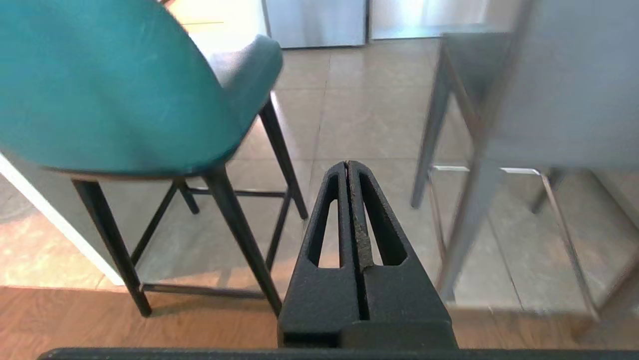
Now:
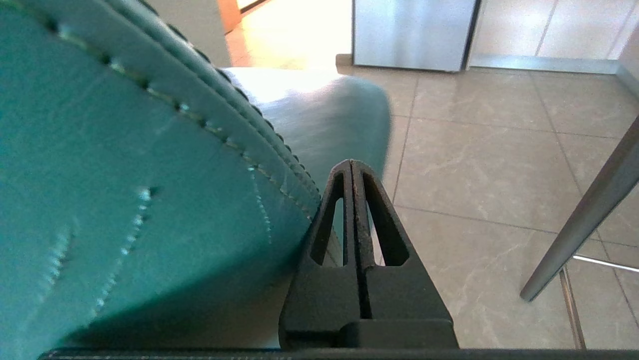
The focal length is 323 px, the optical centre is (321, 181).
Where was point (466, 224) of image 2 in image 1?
[372, 164]
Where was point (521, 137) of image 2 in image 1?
[414, 93]
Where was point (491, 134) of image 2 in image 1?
[391, 93]
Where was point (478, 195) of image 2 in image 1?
[380, 141]
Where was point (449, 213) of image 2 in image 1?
[359, 158]
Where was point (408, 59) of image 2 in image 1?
[318, 37]
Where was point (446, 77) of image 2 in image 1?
[353, 51]
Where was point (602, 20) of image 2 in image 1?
out of view
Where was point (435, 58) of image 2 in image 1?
[341, 34]
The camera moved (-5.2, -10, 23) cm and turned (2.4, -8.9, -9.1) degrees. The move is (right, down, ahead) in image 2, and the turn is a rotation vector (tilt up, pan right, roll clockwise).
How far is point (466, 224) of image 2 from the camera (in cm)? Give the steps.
Match in image 1: (372, 164)
Lens distortion: small
With the camera's turn undone = (372, 164) rotated by (-2.4, 8.9, 9.1) degrees = (426, 190)
Parallax in x = 426 - 466 = -40 px
Pixels from centre = 426 - 321 = 105 px
Depth = (focal length * move right - pixels from centre * move ahead) / parallax = (323 * (-5.2) - 105 * 23) / (-40) = (-1679.6 - 2415) / (-40) = -4094.6 / (-40) = 102.4 cm
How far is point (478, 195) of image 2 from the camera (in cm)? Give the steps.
Match in image 1: (380, 141)
Lens distortion: small
With the camera's turn undone = (380, 141) rotated by (-2.4, 8.9, 9.1) degrees = (438, 168)
Parallax in x = 438 - 478 = -40 px
Pixels from centre = 438 - 321 = 117 px
Depth = (focal length * move right - pixels from centre * move ahead) / parallax = (323 * (-5.2) - 117 * 23) / (-40) = (-1679.6 - 2691) / (-40) = -4370.6 / (-40) = 109.3 cm
